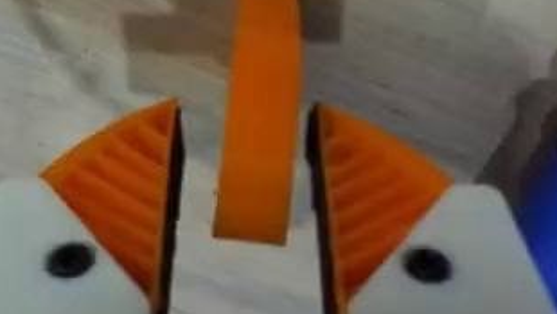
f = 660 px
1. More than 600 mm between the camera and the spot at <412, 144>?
No.
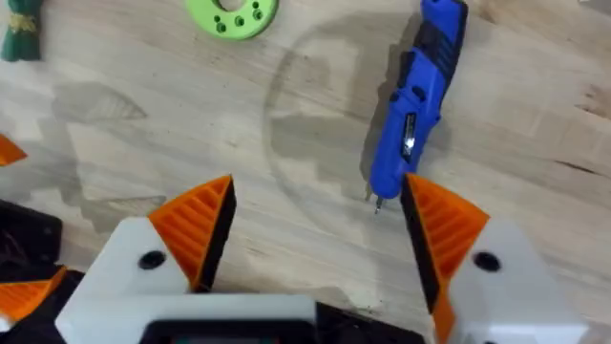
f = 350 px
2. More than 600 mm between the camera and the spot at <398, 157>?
No.
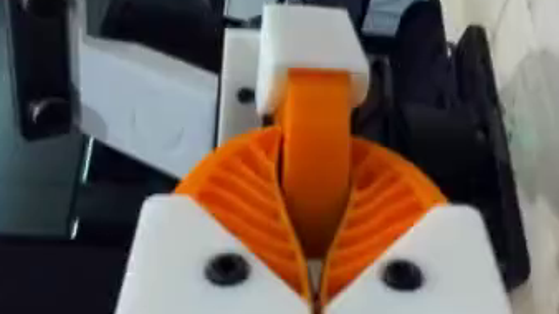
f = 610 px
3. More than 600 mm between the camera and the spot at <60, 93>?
No.
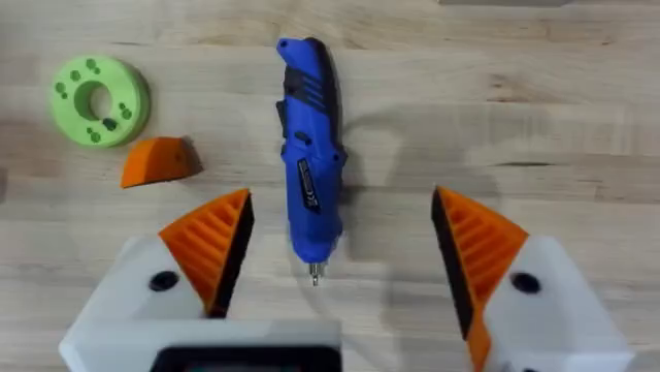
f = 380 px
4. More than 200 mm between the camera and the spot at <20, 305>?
Yes.
